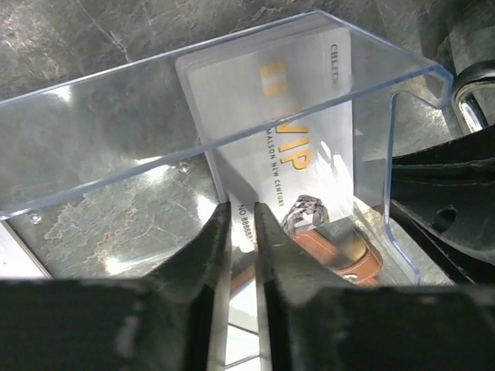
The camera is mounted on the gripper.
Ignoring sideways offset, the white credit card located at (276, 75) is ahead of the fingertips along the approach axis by 2 centimetres.
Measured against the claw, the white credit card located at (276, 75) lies right.
